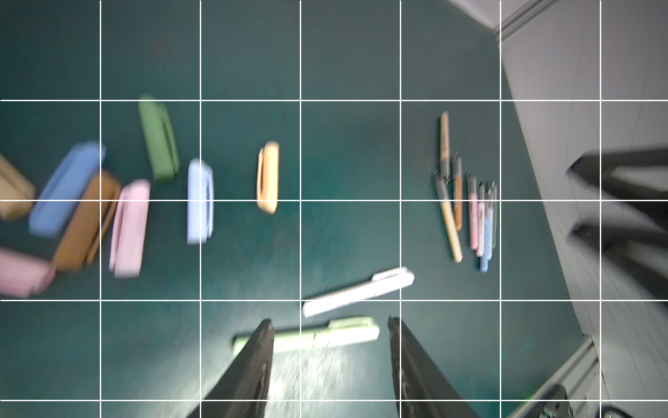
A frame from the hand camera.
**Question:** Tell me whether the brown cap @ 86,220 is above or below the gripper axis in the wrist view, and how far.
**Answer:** Up: 0.010 m

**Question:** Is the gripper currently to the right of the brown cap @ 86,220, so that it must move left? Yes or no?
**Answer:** Yes

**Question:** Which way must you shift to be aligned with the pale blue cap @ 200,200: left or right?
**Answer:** Left

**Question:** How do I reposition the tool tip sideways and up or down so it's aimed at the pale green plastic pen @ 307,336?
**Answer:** Left: 0.018 m, down: 0.101 m

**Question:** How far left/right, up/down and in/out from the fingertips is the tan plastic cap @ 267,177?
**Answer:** Left: 0.055 m, up: 0.009 m, forward: 0.142 m

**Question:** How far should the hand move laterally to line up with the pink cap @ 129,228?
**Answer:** Left: 0.134 m

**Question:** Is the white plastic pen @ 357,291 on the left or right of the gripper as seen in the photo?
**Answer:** Right

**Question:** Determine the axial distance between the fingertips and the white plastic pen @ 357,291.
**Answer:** Roughly 0.115 m

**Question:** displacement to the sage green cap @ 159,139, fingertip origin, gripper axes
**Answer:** Left: 0.127 m, up: 0.046 m, forward: 0.119 m

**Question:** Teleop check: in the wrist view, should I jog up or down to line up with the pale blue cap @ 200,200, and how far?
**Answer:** Up: 0.005 m

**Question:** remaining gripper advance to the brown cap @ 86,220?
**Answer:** Roughly 0.068 m

